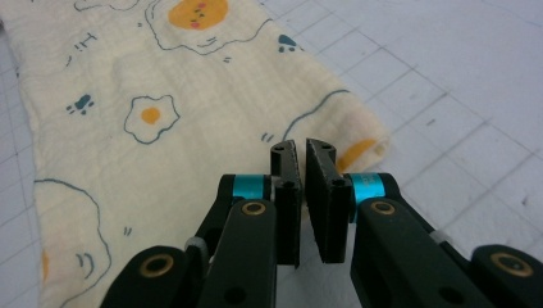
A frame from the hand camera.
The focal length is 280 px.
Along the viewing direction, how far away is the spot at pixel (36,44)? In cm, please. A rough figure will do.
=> 20 cm.
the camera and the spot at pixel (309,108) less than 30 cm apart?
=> Yes.
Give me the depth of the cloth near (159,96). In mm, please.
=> 153 mm.
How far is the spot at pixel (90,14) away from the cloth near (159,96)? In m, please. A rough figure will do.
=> 0.11 m.
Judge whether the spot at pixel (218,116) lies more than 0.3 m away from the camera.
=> No.
